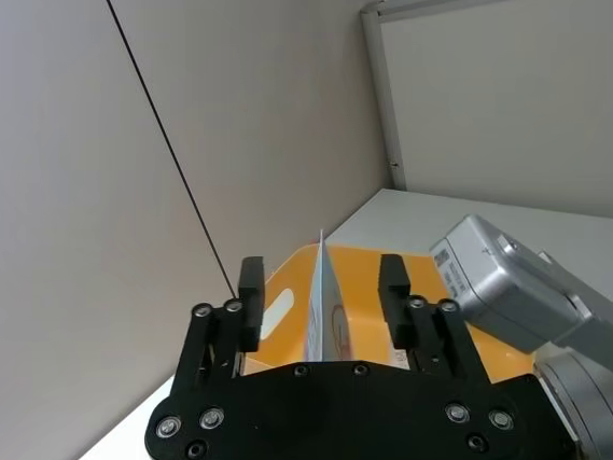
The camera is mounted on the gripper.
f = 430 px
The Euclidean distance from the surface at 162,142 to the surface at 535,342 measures 18 inches.
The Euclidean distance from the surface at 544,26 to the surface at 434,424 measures 25 inches.
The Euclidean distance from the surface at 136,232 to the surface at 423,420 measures 19 inches.
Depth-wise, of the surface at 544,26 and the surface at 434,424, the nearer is the surface at 434,424.
